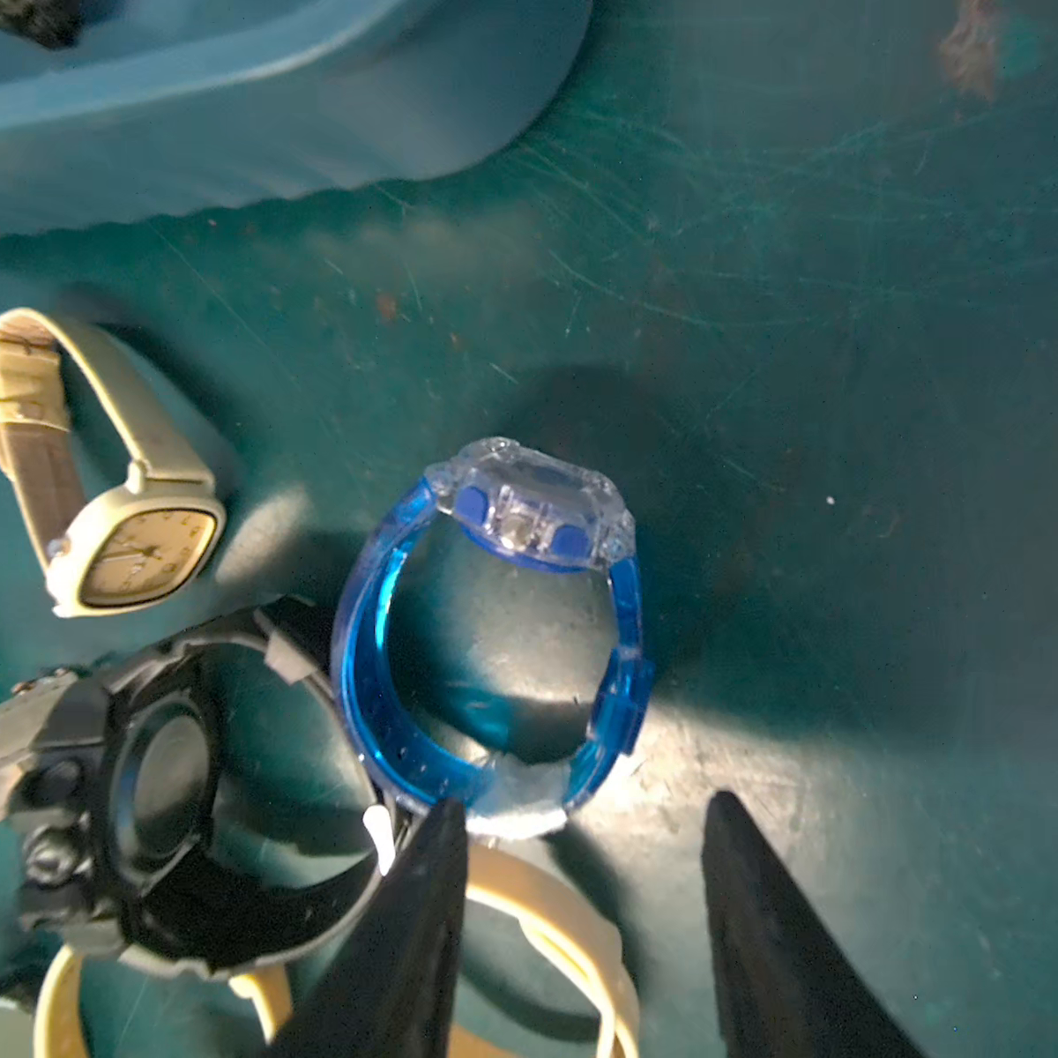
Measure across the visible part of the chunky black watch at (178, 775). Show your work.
Actual span ~ 6.9 cm
Endpoints: (133, 656), (250, 965)
Apparent span = sqrt((250 - 133)**2 + (965 - 656)**2) = 330 px
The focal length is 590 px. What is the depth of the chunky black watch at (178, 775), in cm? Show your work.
Distance from the camera = focal length * actual span / apparent span = 590 * 6.9 / 330 = 12.3 cm
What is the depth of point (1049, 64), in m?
0.118
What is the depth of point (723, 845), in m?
0.085
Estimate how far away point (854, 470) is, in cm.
13.0
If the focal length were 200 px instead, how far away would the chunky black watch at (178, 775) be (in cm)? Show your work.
Distance from the camera = focal length * actual span / apparent span = 200 * 6.9 / 330 = 4.2 cm
